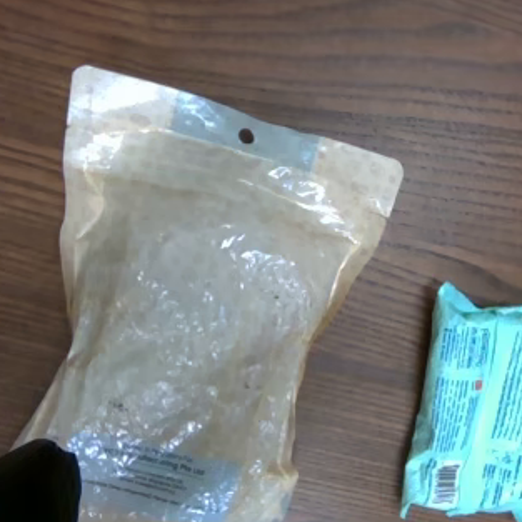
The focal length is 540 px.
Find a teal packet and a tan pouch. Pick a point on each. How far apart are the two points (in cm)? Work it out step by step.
Teal packet: at (501, 346), depth: about 27.5 cm
Tan pouch: at (230, 207), depth: about 25.0 cm
Gap across the image: about 14.9 cm
Depth gap = 27.5 - 25.0 = 2.5 cm
Straight-line distance = sqrt(gap across the image^2 + depth gap^2) = sqrt(14.9^2 + 2.5^2) = 15.1 cm
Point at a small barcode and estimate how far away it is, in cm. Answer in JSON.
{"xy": [446, 487], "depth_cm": 28.8}
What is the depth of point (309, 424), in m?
0.294
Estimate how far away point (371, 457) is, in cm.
29.9
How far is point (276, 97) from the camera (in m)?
0.278
